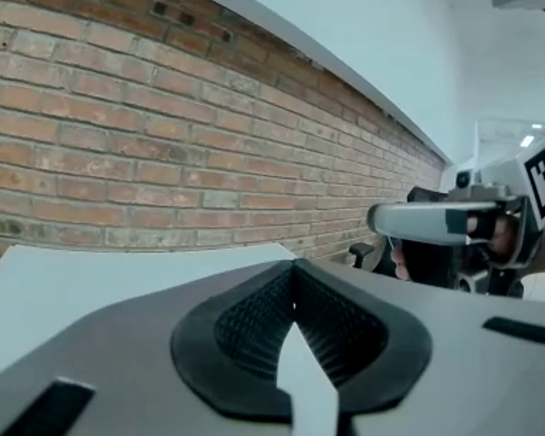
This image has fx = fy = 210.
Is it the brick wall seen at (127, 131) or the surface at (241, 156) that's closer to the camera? the brick wall seen at (127, 131)
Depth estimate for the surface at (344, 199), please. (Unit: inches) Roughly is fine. Around 39 inches.
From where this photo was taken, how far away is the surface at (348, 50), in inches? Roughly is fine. It's about 21 inches away.
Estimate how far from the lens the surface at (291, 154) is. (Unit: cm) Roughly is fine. Approximately 72 centimetres.
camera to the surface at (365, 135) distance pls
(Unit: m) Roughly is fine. That's 0.95 metres.
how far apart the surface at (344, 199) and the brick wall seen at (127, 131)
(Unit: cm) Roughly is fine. I'd say 90 centimetres.
